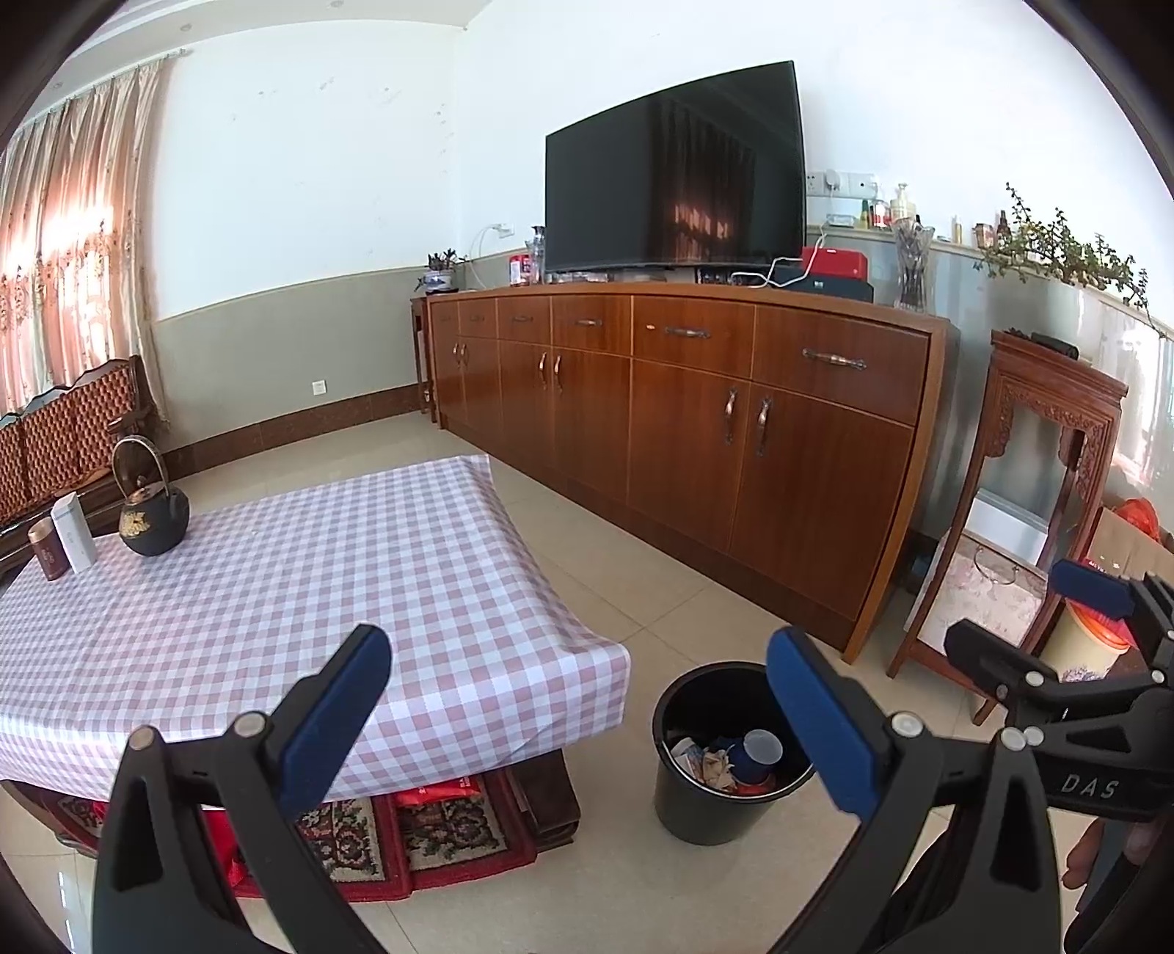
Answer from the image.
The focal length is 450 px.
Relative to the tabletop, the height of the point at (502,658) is 0 centimeters.
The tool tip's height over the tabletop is 19 centimeters.
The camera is 28 centimeters above the tabletop.
